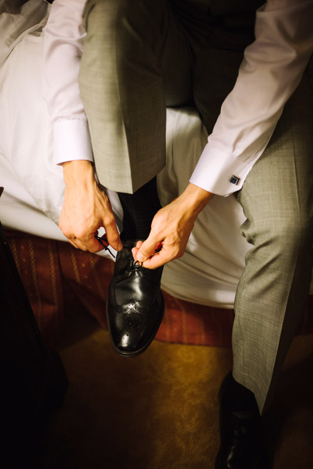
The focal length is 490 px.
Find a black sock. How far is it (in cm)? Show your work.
Pixel: (139, 211)
Opposite edges: (126, 240), (154, 177)
Apparent span = sqrt((154 - 126)^2 + (240 - 177)^2) = 69 px
Real span: about 13.3 cm
Distance = focal length * real span / apparent span = 490 * 13.3 / 69 = 94.4 cm
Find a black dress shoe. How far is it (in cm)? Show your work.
Pixel: (134, 304)
Opposite edges: (133, 355), (135, 240)
Apparent span = sqrt((135 - 133)^2 + (355 - 240)^2) = 115 px
Real span: about 22.0 cm
Distance = focal length * real span / apparent span = 490 * 22.0 / 115 = 93.7 cm
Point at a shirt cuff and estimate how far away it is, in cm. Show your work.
Pixel: (220, 172)
Opposite edges: (194, 170), (247, 174)
Apparent span = sqrt((247 - 194)^2 + (174 - 170)^2) = 53 px
Real span: about 9.3 cm
Distance = focal length * real span / apparent span = 490 * 9.3 / 53 = 86.0 cm
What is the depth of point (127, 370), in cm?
115.0
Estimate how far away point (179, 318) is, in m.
1.20
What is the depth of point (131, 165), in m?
0.80
